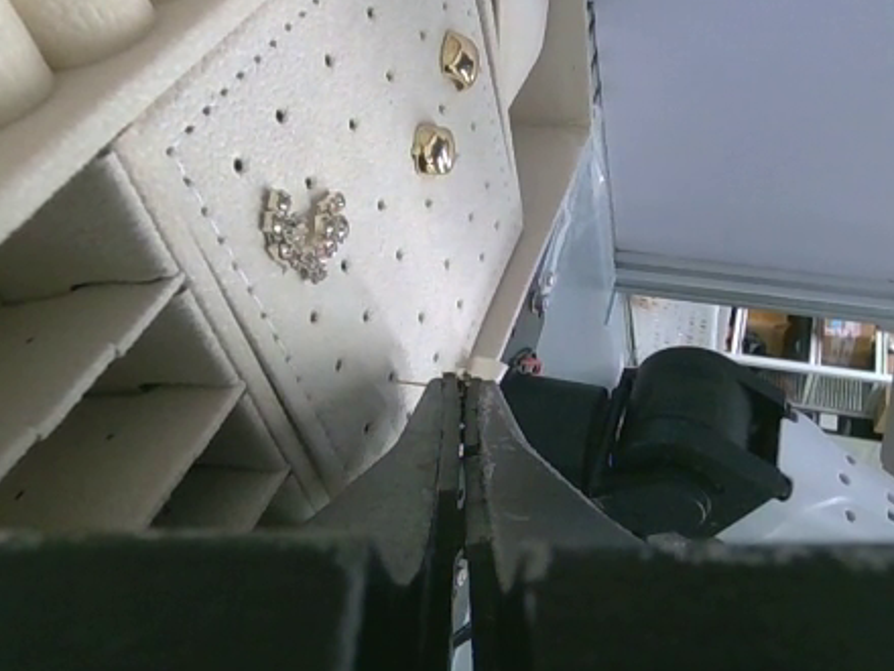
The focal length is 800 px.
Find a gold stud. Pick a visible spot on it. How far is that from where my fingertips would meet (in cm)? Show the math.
Where the fingertips would meet: pixel (460, 393), depth ≈ 14.9 cm
Gold stud: pixel (460, 59), depth ≈ 16.6 cm
Forward = object depth − fingertip depth = 16.6 − 14.9 = 1.7 cm
Right of the fingertips ≈ 0.0 cm
Down from the fingertips ≈ -6.8 cm
Distance = √(forward² + right² + down²) = √(1.7² + 0.0² + (-6.8)²) = 7.0 cm
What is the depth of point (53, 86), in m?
0.09
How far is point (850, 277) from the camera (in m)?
0.74
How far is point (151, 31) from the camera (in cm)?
9.3
